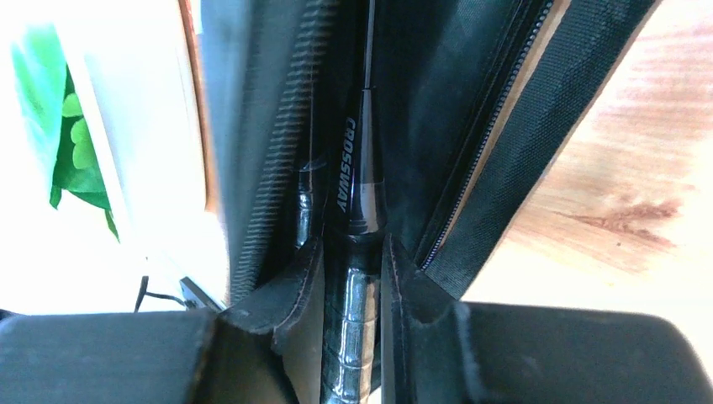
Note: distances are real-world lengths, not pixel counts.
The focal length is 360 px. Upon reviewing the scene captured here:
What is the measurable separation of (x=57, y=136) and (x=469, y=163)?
0.240 metres

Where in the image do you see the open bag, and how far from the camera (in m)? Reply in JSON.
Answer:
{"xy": [420, 84], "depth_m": 0.124}

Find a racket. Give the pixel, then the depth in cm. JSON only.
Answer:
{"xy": [357, 181], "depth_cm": 11.7}

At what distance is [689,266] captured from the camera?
94mm

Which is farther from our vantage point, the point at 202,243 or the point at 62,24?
the point at 202,243

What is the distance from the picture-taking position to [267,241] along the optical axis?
9.6cm

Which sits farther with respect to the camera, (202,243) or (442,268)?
(202,243)

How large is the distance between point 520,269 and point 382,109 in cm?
7.6

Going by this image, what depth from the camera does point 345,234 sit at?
0.122m

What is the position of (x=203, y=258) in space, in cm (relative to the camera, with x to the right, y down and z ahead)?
(-16.8, 6.6, 40.5)

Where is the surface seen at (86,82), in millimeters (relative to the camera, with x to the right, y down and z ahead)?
(-152, -67, 203)

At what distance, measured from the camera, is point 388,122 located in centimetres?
13.5

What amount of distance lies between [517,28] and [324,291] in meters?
0.106

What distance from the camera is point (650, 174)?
0.094 m

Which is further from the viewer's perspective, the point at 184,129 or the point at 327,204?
the point at 184,129

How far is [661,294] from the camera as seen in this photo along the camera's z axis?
10.0 cm

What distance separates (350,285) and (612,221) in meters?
0.084

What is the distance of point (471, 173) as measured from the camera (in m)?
0.124

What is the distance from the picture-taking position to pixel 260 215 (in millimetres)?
92
